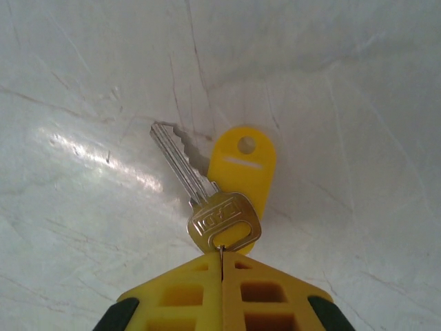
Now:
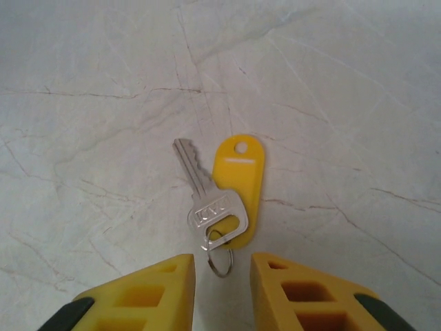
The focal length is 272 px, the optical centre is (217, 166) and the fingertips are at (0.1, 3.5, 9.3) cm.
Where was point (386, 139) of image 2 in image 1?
[395, 237]
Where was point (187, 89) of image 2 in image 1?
[191, 131]
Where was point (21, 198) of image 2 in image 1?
out of view
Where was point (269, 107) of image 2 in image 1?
[297, 182]
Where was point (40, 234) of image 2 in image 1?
[10, 266]
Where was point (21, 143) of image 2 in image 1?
out of view
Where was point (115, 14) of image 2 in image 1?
out of view
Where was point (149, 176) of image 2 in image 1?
[141, 230]
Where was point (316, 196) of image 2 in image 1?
[314, 271]
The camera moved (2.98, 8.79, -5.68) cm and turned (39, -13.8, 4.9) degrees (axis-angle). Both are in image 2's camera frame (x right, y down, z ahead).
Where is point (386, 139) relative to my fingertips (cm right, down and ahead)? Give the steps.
Match in image 1: (395, 237)
Lens distortion: small
Corrected for the turn = (395, 237) rotated by (-39, 13.8, -4.9) degrees = (739, 587)
Parallax in y = 587 - 139 = 448 px
Pixels from centre = 587 - 166 = 421 px
Depth = (focal length * move down - pixels from centre * move ahead) / parallax = (272 * 8.79 - 421 * (-5.68)) / 448 = (2390.88 - (-2391.28)) / 448 = 4782.16 / 448 = 10.7 cm
Right of the camera = (x - centre x) * depth / focal length = (386 - 217) * 10.7 / 272 = 6.6 cm
Down from the camera = (y - centre y) * depth / focal length = (139 - 166) * 10.7 / 272 = -1.1 cm
Offset = (right, down, depth) - fingertips = (6.6, -1.1, 10.7) - (0.1, 3.5, 9.3) = (6.5, -4.6, 1.4) cm
Between the fingers? no
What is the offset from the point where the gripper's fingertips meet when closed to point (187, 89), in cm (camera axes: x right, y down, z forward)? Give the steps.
Match in image 1: (191, 131)
Lens distortion: small
Corrected for the turn = (191, 131) rotated by (-39, 13.8, -4.9) degrees = (267, 335)
Parallax in y = 335 - 89 = 246 px
Pixels from centre = 335 - 166 = 169 px
Depth = (focal length * move down - pixels from centre * move ahead) / parallax = (272 * 8.79 - 169 * (-5.68)) / 246 = (2390.88 - (-959.92)) / 246 = 3350.8 / 246 = 13.6 cm
Right of the camera = (x - centre x) * depth / focal length = (187 - 217) * 13.6 / 272 = -1.5 cm
Down from the camera = (y - centre y) * depth / focal length = (89 - 166) * 13.6 / 272 = -3.9 cm
Offset = (right, down, depth) - fingertips = (-1.5, -3.9, 13.6) - (0.1, 3.5, 9.3) = (-1.6, -7.4, 4.3) cm
Between the fingers? no
